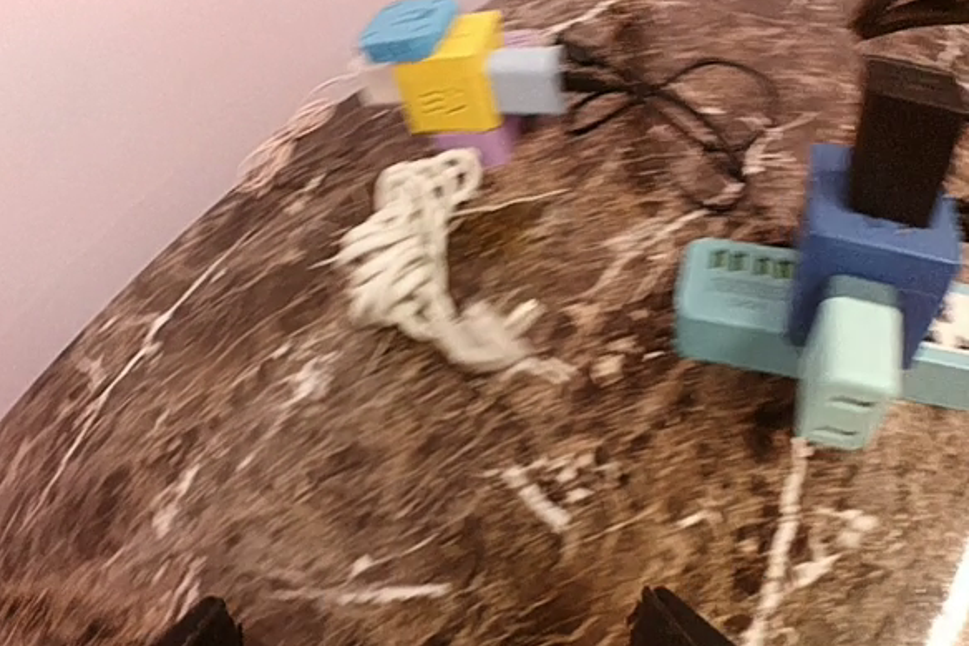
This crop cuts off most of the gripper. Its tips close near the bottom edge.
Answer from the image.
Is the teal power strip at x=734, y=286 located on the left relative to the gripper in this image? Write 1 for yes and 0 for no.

0

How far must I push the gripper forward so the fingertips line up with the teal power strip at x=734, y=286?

5.9 inches.

